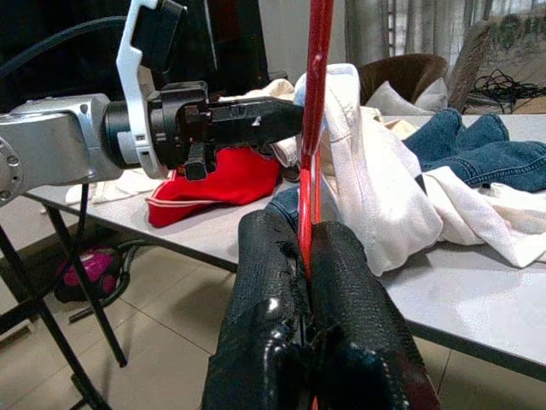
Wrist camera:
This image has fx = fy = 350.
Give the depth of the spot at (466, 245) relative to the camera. 0.331 m
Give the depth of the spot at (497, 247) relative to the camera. 0.312 m
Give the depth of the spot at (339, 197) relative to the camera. 0.255 m
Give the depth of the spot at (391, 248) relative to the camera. 0.282 m
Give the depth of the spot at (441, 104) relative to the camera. 1.299 m
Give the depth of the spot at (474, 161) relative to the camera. 0.392 m
